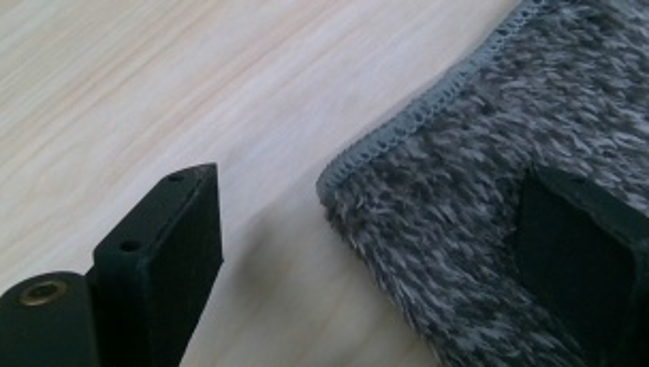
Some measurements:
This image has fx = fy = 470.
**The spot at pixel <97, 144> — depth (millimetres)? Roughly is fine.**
Roughly 127 millimeters.

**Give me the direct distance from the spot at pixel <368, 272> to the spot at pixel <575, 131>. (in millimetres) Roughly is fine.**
It comes to 52 millimeters.

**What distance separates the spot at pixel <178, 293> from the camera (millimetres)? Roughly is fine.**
Around 76 millimeters.

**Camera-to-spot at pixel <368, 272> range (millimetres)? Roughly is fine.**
The camera is 103 millimeters from the spot at pixel <368, 272>.

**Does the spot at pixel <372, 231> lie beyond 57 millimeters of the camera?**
Yep.

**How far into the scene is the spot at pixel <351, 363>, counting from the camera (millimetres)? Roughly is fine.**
About 106 millimeters from the camera.

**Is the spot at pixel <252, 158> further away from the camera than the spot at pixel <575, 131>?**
Yep.

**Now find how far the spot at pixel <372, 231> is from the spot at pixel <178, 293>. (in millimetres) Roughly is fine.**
Somewhere around 38 millimeters.

